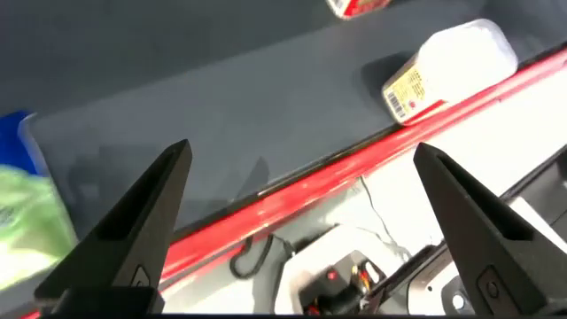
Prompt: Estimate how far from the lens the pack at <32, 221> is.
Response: Around 8.1in

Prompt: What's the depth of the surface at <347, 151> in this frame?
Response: Around 12.3in

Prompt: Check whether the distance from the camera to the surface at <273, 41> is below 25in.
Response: Yes

